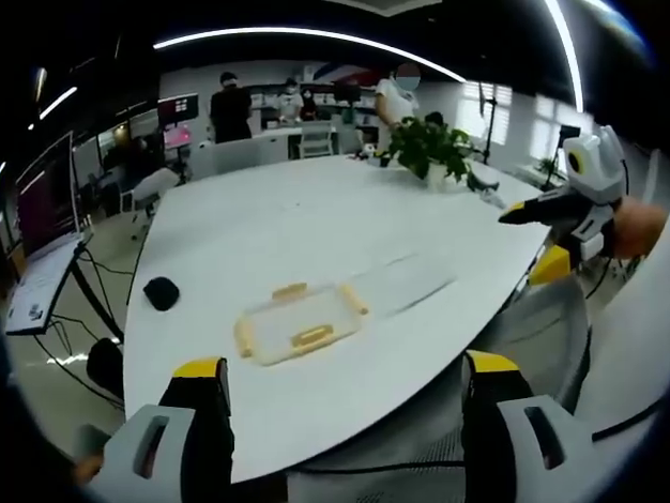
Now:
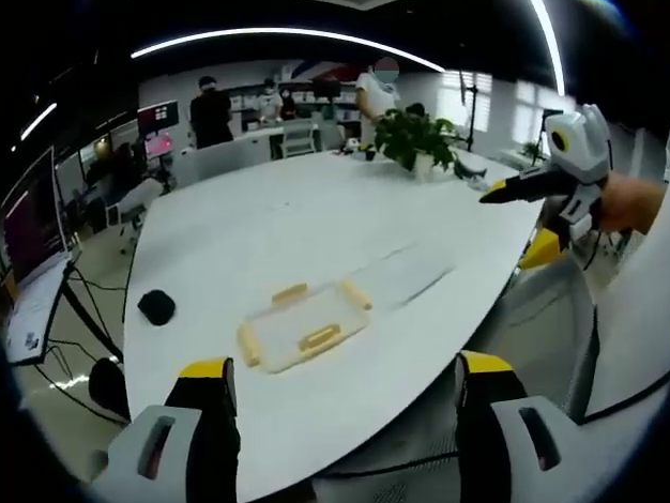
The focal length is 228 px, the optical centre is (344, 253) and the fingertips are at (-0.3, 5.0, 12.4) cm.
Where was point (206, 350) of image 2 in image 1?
[203, 340]
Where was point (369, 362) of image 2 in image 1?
[359, 364]
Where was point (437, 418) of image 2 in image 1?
[425, 425]
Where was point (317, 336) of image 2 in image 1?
[310, 334]
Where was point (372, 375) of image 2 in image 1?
[361, 377]
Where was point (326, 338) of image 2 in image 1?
[319, 337]
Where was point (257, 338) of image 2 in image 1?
[254, 332]
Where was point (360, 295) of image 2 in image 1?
[357, 301]
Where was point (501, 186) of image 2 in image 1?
[519, 207]
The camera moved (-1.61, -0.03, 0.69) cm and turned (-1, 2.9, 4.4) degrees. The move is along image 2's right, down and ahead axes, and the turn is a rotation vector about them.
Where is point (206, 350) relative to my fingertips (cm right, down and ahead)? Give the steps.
Same point in image 1: (203, 340)
Lens distortion: too large to triangulate
Estimated depth ≈ 27.0 cm
Right of the camera ≈ -20.7 cm
Down from the camera ≈ 14.5 cm
From the fingertips = (right, down, depth) - fingertips = (-20.7, 14.5, 27.0) - (-0.3, 5.0, 12.4) = (-20.4, 9.5, 14.6) cm
Between the fingers? no
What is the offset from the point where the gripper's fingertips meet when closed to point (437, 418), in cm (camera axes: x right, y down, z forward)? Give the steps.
Same point in image 1: (425, 425)
Lens distortion: too large to triangulate
Estimated depth ≈ 20.9 cm
Right of the camera ≈ 11.4 cm
Down from the camera ≈ 20.5 cm
From the fingertips = (right, down, depth) - fingertips = (11.4, 20.5, 20.9) - (-0.3, 5.0, 12.4) = (11.7, 15.5, 8.5) cm
Between the fingers? no
